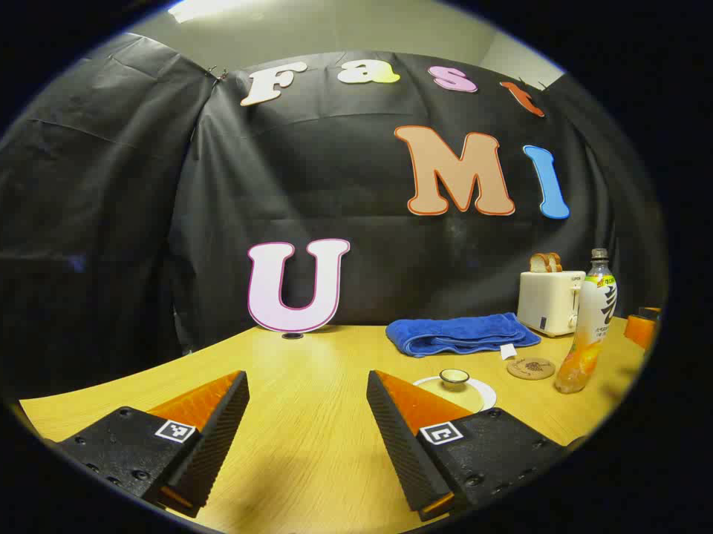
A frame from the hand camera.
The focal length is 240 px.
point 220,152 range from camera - 0.763 m
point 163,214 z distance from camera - 0.684 m
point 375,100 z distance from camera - 0.699 m
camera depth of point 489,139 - 0.665 m
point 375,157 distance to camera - 0.713 m
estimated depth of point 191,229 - 0.713 m
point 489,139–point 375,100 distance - 0.456 m
